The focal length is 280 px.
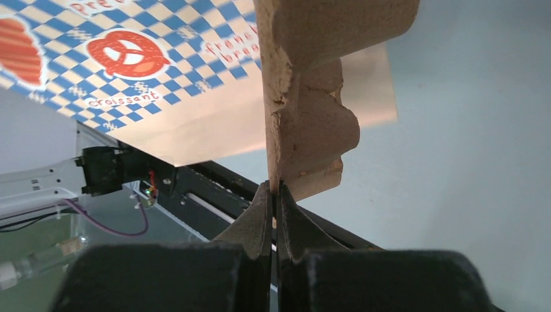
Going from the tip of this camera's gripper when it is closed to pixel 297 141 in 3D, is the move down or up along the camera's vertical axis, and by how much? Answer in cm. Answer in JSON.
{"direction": "up", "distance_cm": 2.4}

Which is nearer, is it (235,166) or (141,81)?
(141,81)

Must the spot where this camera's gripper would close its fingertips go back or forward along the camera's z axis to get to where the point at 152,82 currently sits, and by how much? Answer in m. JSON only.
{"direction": "forward", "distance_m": 0.078}

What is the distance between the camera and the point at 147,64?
8.30 inches

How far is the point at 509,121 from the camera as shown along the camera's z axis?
0.28 metres

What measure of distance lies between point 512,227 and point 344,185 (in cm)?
18.7

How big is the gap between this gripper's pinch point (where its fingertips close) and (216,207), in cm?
39.6

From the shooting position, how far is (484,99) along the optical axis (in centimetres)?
29.2

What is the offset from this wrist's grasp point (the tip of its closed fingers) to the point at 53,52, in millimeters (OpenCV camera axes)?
(-151, -88, 40)

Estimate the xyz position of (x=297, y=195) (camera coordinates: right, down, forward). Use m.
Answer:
(0.011, 0.023, 0.163)

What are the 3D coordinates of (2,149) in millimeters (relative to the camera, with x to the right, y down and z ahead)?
(-636, -16, 642)

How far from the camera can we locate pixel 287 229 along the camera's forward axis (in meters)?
0.09

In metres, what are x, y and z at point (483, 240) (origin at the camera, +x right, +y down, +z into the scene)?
(0.229, 0.095, 0.310)

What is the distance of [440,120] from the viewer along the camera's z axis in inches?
12.43

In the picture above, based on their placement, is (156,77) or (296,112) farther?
(156,77)

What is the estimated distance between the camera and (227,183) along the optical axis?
50.8cm

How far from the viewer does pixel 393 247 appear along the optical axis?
364mm

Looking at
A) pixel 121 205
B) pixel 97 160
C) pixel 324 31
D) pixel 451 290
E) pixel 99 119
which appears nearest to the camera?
pixel 451 290

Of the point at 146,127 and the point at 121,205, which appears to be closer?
the point at 146,127

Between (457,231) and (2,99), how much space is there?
892 millimetres

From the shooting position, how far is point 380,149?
35.5cm

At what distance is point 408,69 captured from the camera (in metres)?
0.33

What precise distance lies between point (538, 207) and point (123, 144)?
70.4 centimetres

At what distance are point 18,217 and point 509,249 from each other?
3.271 feet

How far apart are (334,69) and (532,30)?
255mm

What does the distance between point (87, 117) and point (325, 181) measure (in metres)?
0.22

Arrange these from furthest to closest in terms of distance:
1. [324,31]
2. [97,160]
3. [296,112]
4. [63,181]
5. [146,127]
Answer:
[97,160] → [63,181] → [146,127] → [296,112] → [324,31]
